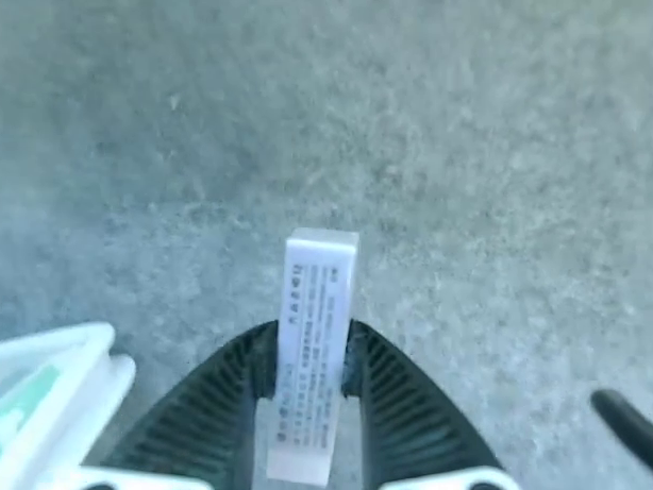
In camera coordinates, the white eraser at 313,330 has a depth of 11.6 centimetres.
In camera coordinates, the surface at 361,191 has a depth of 19.2 centimetres.
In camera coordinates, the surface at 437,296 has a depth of 19.3 centimetres.
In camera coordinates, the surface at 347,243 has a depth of 11.0 centimetres.
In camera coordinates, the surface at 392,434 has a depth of 8.9 centimetres.
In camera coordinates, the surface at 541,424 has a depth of 19.3 centimetres.
